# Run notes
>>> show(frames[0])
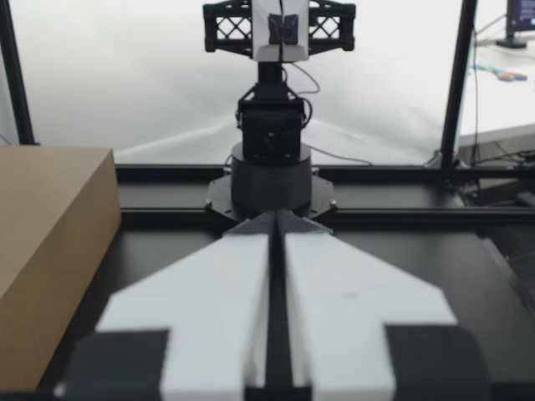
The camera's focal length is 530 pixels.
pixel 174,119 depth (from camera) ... 102.8 centimetres
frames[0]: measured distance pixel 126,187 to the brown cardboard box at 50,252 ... 36.1 centimetres
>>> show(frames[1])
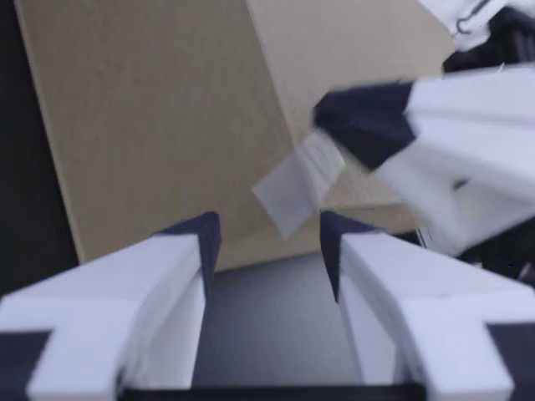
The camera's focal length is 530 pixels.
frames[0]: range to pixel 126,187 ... 88.8 centimetres
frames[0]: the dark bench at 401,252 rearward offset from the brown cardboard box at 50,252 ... 18.2 centimetres
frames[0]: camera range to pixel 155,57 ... 95.7 centimetres
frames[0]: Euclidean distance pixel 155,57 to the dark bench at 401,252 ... 56.0 centimetres
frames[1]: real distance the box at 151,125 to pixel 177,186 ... 2.7 centimetres
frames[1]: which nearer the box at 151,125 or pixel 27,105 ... the box at 151,125
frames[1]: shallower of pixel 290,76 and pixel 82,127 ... pixel 290,76
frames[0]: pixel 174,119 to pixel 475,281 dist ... 63.5 centimetres
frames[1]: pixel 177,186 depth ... 20.3 centimetres
